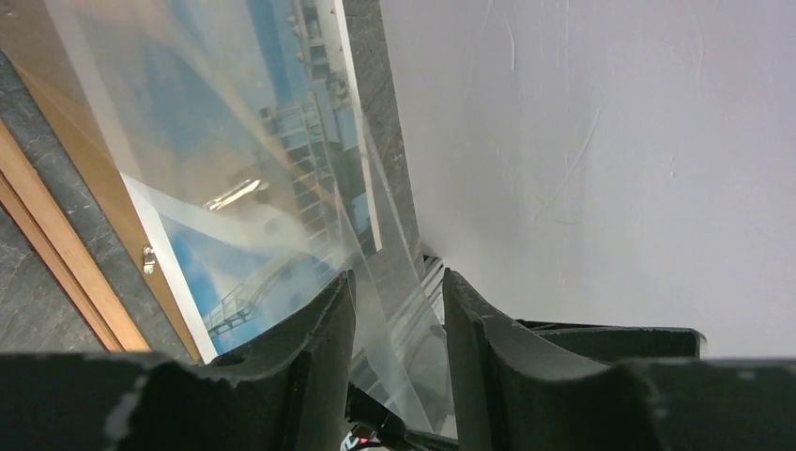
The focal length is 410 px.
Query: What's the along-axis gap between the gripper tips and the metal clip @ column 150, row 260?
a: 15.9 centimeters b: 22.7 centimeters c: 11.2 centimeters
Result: c: 11.2 centimeters
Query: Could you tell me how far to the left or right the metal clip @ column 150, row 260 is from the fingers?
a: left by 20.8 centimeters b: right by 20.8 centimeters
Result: a: left by 20.8 centimeters
